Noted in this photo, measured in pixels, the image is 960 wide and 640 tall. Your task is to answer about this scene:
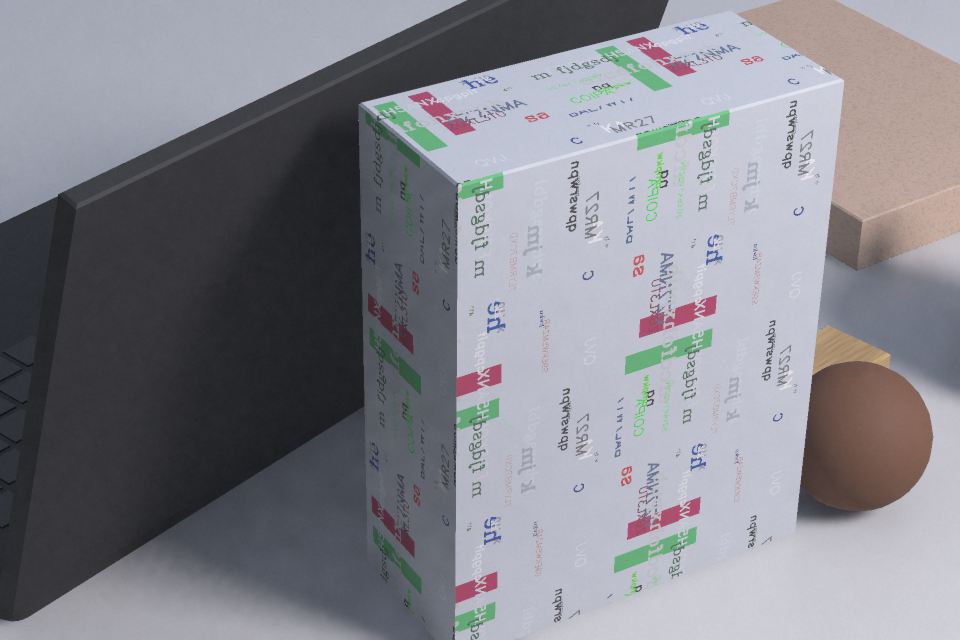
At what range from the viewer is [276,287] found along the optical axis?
777 millimetres

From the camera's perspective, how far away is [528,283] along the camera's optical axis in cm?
70.3

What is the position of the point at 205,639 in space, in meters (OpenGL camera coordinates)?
(-0.097, -0.112, -0.780)

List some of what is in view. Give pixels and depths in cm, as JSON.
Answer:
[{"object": "ball", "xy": [864, 437], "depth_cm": 81.1}]

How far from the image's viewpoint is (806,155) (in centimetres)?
74.1

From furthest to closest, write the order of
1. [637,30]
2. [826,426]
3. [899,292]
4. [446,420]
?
[899,292]
[637,30]
[826,426]
[446,420]

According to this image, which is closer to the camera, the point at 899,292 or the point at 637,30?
the point at 637,30

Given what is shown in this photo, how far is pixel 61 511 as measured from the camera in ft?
2.485

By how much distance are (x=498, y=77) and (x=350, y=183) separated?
72 mm

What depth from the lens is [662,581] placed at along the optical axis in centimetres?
80.8

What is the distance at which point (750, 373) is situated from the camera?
77.9cm

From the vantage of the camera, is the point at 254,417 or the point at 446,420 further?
the point at 254,417

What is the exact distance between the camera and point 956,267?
100.2 cm

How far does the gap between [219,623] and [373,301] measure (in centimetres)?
13.3

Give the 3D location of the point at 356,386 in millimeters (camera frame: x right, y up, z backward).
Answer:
(-49, -26, -883)

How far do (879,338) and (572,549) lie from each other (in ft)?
0.775

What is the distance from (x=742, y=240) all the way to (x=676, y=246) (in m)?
0.028

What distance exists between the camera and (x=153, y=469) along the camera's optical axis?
2.596 ft
